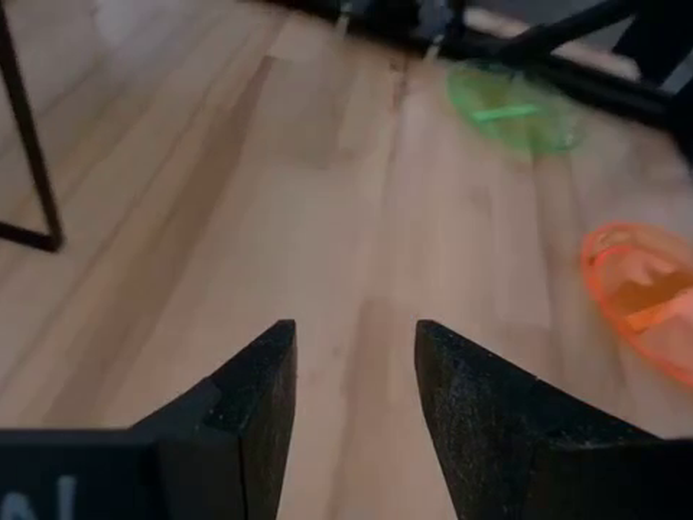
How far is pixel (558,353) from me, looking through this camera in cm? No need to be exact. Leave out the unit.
32

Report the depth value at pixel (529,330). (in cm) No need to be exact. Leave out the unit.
32

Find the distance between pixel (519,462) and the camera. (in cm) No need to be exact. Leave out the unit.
6

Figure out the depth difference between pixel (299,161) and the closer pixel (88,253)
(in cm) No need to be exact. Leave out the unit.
10

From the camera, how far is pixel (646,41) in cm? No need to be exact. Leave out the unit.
105

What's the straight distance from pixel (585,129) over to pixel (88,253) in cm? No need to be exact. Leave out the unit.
51

